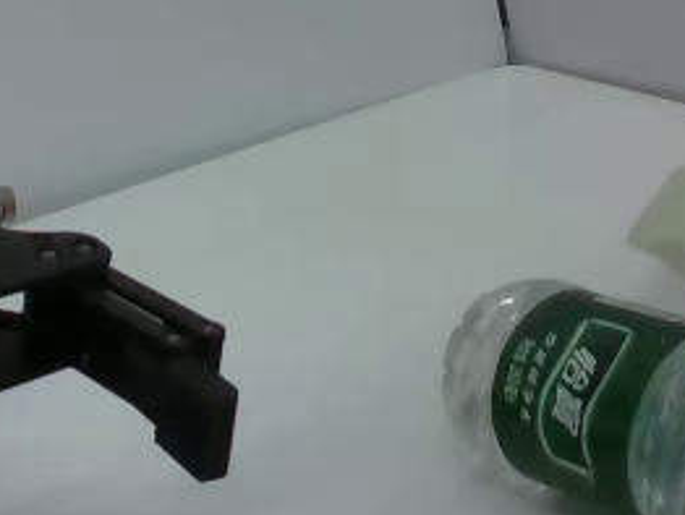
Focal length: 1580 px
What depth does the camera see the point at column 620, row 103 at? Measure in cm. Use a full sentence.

The point at column 620, row 103 is at a depth of 84.7 cm.

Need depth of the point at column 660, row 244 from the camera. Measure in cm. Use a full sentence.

From the lens, the point at column 660, row 244 is about 52.7 cm away.

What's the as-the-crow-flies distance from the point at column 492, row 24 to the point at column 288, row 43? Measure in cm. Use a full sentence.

In the real scene, the point at column 492, row 24 and the point at column 288, row 43 are separated by 12.9 cm, point to point.

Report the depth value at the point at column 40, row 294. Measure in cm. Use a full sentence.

The depth of the point at column 40, row 294 is 34.7 cm.

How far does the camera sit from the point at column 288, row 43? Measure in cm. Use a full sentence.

Looking through the camera, the point at column 288, row 43 is about 92.3 cm away.

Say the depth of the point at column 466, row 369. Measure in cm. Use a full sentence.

Looking through the camera, the point at column 466, row 369 is about 47.8 cm away.

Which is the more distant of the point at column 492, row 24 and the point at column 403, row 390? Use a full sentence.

Depth comparison of the point at column 492, row 24 and the point at column 403, row 390: the farther is the point at column 492, row 24.

